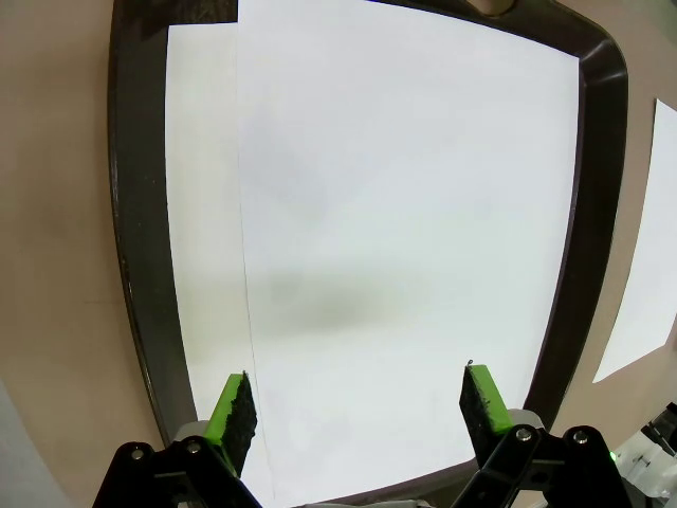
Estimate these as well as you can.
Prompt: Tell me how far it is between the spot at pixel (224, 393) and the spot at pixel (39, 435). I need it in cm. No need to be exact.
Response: roughly 17 cm

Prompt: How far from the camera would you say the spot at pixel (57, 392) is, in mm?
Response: roughly 163 mm

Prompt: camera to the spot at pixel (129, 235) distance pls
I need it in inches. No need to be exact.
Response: roughly 5 in

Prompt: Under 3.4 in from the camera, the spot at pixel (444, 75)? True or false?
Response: false

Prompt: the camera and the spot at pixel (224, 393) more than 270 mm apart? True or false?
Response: false

